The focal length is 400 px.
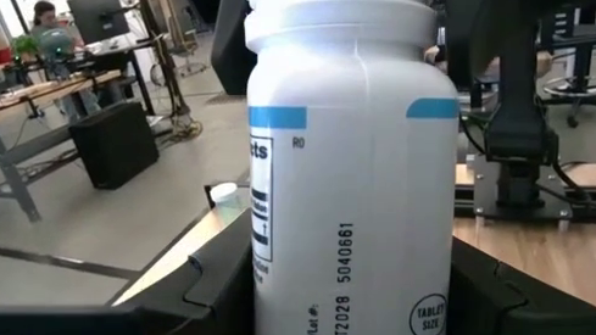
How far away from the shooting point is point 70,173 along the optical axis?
3675 millimetres

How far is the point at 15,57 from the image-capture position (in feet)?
10.967

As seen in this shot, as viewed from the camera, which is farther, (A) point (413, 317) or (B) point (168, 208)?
(B) point (168, 208)

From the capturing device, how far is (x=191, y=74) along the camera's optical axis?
6.057 m

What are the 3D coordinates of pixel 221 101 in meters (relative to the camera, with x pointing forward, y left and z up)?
(5.015, 0.974, 0.837)

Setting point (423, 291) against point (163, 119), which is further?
point (163, 119)

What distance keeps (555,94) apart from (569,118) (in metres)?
0.243

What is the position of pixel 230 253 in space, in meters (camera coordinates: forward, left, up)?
(0.077, 0.013, -0.017)

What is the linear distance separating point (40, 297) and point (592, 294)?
94.05 inches

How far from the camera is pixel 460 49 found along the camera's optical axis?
83mm

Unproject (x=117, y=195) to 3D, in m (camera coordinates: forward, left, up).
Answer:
(3.055, 1.394, -0.217)

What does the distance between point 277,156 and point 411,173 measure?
0.023 metres

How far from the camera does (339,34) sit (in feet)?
0.217

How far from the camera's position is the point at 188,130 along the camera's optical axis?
13.062ft

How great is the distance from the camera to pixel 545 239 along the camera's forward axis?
534 millimetres

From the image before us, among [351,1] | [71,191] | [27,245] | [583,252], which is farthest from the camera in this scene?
[71,191]

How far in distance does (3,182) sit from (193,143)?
155.3 centimetres

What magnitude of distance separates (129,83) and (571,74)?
3707 millimetres

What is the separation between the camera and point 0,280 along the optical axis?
7.460ft

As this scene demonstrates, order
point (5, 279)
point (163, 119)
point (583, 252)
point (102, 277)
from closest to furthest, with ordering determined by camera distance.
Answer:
point (583, 252), point (102, 277), point (5, 279), point (163, 119)

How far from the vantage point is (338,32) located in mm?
66

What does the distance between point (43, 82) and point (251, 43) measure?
4.076 metres
